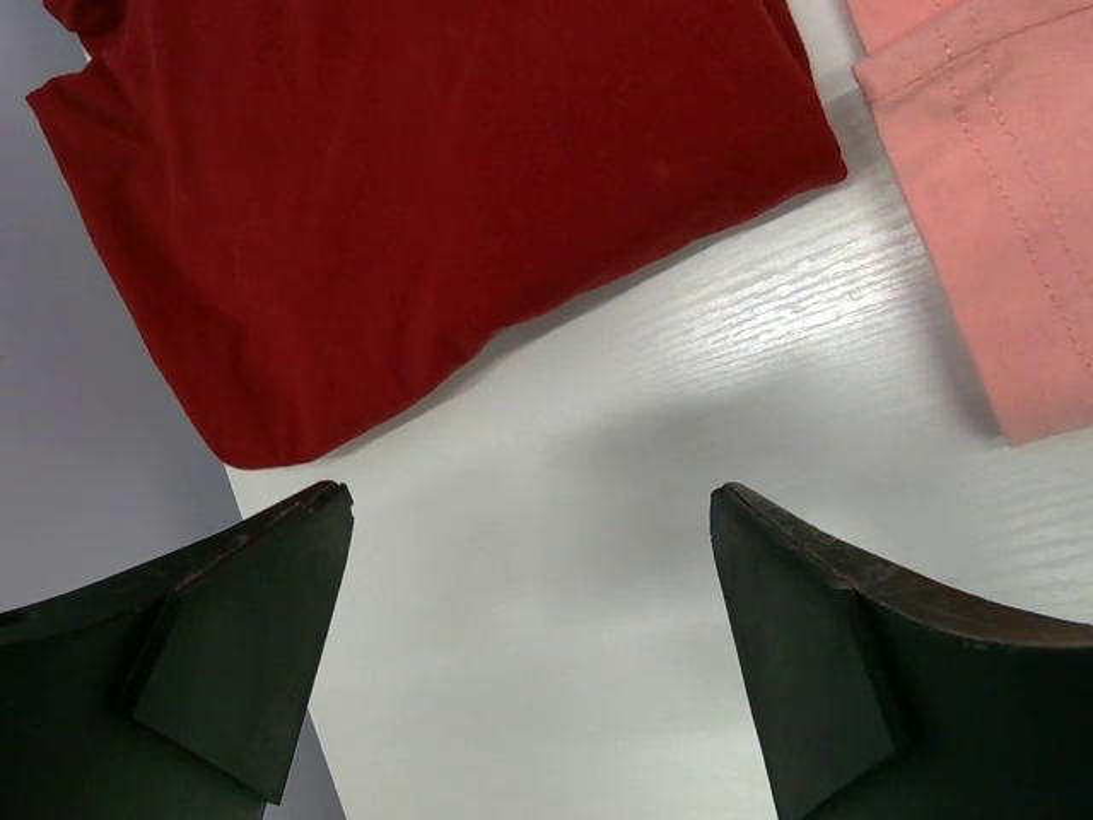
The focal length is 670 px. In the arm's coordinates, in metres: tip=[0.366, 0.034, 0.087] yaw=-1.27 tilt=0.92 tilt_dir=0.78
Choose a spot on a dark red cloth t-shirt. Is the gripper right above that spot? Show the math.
Dark red cloth t-shirt: at (328, 192)
Where the gripper would land: (649, 449)
Offset right in the image ≈ -0.106 m
Offset up in the image ≈ 0.086 m
Image right, in the arm's axes = (cos(yaw), sin(yaw)) = (cos(-1.27), sin(-1.27)) = (0.296, -0.955)
Image up, in the arm's axes = (-sin(yaw), cos(yaw)) = (0.955, 0.296)
Move = offset right · image right + offset up · image up = -0.106 · (0.296, -0.955) + 0.086 · (0.955, 0.296) = (0.051, 0.127) m
Target = tip + move = (0.366, 0.034) + (0.051, 0.127) = (0.417, 0.161) m
Distance to move = √(0.051² + 0.127²) = 0.137 m
Lined up (within 0.02 m)? 0.137 ≥ 0.02, so no
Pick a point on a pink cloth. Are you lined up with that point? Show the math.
Pink cloth: at (981, 89)
Where the gripper would land: (649, 449)
Offset right in the image ≈ 0.083 m
Offset up in the image ≈ 0.088 m
Image right, in the arm's axes = (cos(yaw), sin(yaw)) = (cos(-1.27), sin(-1.27)) = (0.296, -0.955)
Image up, in the arm's axes = (-sin(yaw), cos(yaw)) = (0.955, 0.296)
Move = offset right · image right + offset up · image up = 0.083 · (0.296, -0.955) + 0.088 · (0.955, 0.296) = (0.109, -0.053) m
Target = tip + move = (0.366, 0.034) + (0.109, -0.053) = (0.475, -0.019) m
Distance to move = √(0.109² + (-0.053)²) = 0.121 m
Lined up (within 0.02 m)? 0.121 ≥ 0.02, so no
